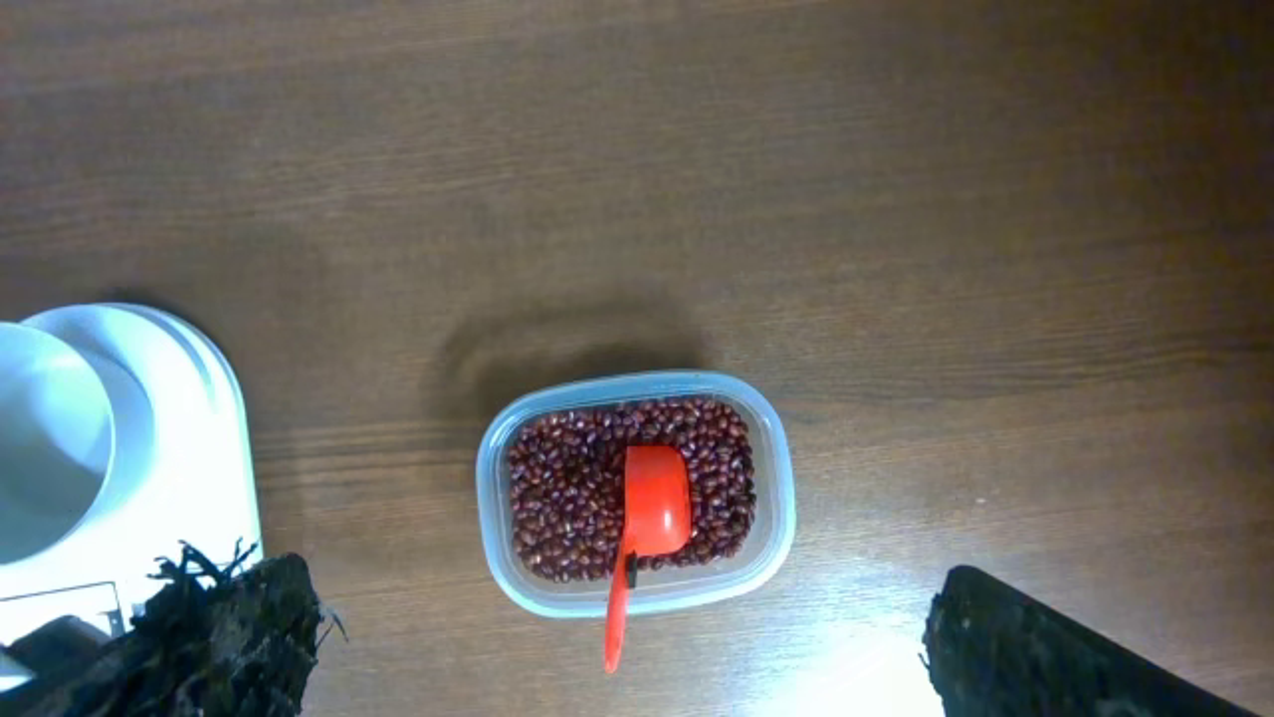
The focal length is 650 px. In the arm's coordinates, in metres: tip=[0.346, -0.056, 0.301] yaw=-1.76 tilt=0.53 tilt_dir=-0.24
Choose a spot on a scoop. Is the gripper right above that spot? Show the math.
Scoop: pixel (657, 480)
Spot straight below the gripper: (618, 470)
Error right in the image: about 0.019 m
Error up in the image: about -0.004 m
Image right, in the arm's axes = (cos(yaw), sin(yaw)) = (cos(-1.76), sin(-1.76)) = (-0.188, -0.982)
Image up, in the arm's axes = (-sin(yaw), cos(yaw)) = (0.982, -0.188)
Move = error right * image right + error up * image up = 0.019 * (-0.188, -0.982) + (-0.004) * (0.982, -0.188) = (-0.007, -0.018) m
Goal = tip + move = (0.346, -0.056) + (-0.007, -0.018) = (0.339, -0.074) m
Length of the move = sqrt((-0.007)^2 + (-0.018)^2) = 0.019 m
Lined up (within 0.02 m)? 0.019 < 0.02, so yes
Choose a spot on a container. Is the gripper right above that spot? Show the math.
Container: pixel (673, 588)
Spot straight below the gripper: (618, 470)
Error right in the image: about 0.028 m
Error up in the image: about -0.060 m
Image right, in the arm's axes = (cos(yaw), sin(yaw)) = (cos(-1.76), sin(-1.76)) = (-0.188, -0.982)
Image up, in the arm's axes = (-sin(yaw), cos(yaw)) = (0.982, -0.188)
Move = error right * image right + error up * image up = 0.028 * (-0.188, -0.982) + (-0.060) * (0.982, -0.188) = (-0.064, -0.016) m
Goal = tip + move = (0.346, -0.056) + (-0.064, -0.016) = (0.282, -0.072) m
Length of the move = sqrt((-0.064)^2 + (-0.016)^2) = 0.066 m
Lined up (within 0.02 m)? 0.066 >= 0.02, so no
